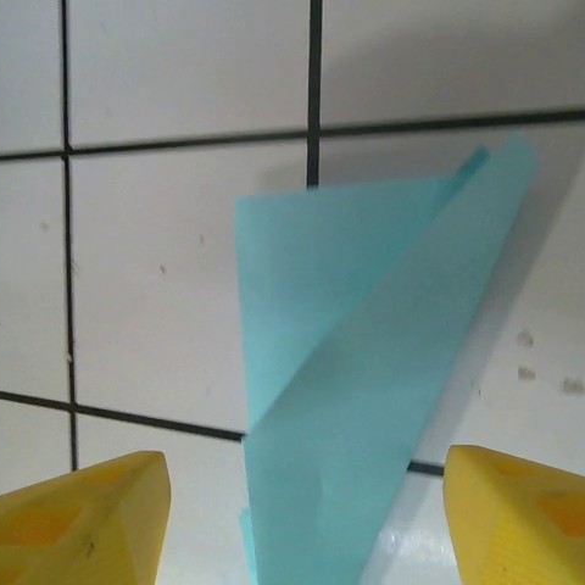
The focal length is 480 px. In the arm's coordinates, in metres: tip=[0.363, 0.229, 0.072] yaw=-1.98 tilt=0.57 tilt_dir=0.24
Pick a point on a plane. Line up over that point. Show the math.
Plane: at (367, 367)
Spot straight below the gripper: (368, 410)
Error right in the picture ≈ 0.001 m
Error up in the picture ≈ 0.013 m
Picture right, in the arm's axes = (cos(yaw), sin(yaw)) = (cos(-1.98), sin(-1.98)) = (-0.398, -0.917)
Picture up, in the arm's axes = (-sin(yaw), cos(yaw)) = (0.917, -0.398)
Move = error right × picture right + error up × picture up = 0.001 × (-0.398, -0.917) + 0.013 × (0.917, -0.398) = (0.012, -0.006) m
New position = tip + move = (0.363, 0.229) + (0.012, -0.006) = (0.375, 0.223) m
Distance to move = √(0.012² + (-0.006)²) = 0.013 m
Lined up to begin with (within 0.02 m)? 0.013 < 0.02, so yes
